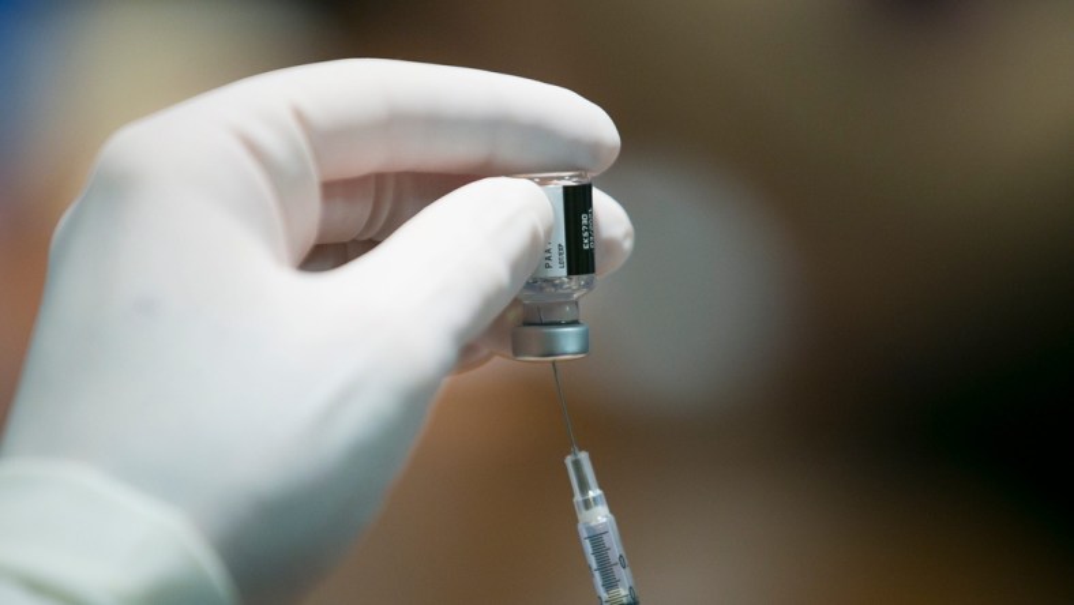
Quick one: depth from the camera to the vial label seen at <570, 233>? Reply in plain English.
Estimated at 266 millimeters.
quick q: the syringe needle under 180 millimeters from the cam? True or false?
false
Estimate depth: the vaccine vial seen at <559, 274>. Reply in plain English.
265 millimeters, roughly.
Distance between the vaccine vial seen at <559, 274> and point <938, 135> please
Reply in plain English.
Estimated: 121 millimeters.
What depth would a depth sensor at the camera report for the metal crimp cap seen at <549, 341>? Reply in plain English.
Around 266 millimeters.
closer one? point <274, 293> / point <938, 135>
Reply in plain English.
Point <274, 293> is in front.
